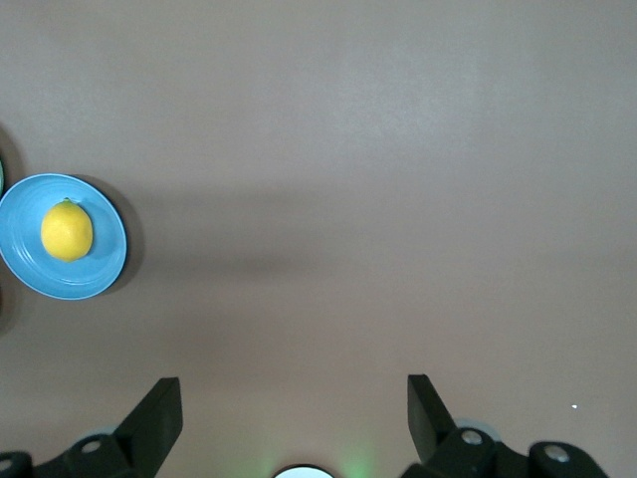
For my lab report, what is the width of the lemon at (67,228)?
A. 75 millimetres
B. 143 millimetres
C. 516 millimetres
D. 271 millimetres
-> A.
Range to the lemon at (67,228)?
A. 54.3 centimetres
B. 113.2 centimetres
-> A.
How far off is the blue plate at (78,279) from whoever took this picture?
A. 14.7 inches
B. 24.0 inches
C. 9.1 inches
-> B.
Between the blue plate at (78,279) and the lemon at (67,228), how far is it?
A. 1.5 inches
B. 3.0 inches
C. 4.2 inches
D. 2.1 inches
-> C.
